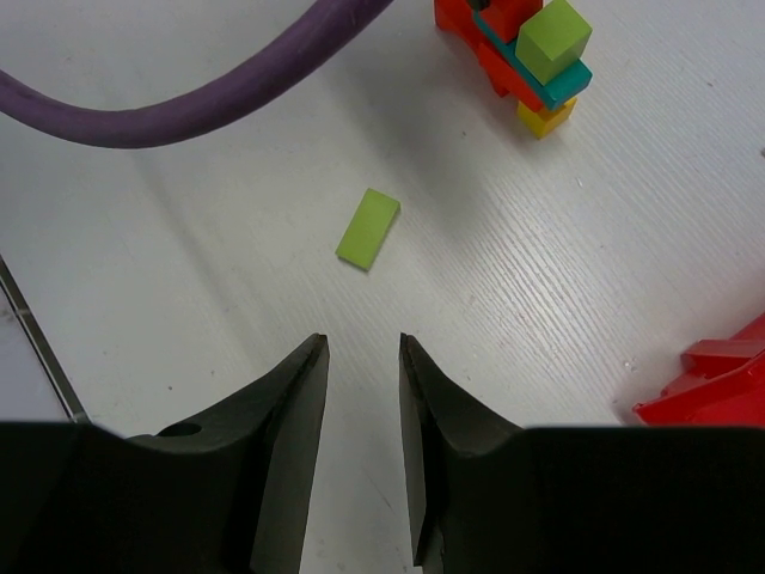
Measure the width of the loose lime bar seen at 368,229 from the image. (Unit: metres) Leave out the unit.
0.027
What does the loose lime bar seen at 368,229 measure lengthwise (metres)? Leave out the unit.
0.052
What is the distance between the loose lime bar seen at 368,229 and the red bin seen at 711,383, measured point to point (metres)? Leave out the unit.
0.210
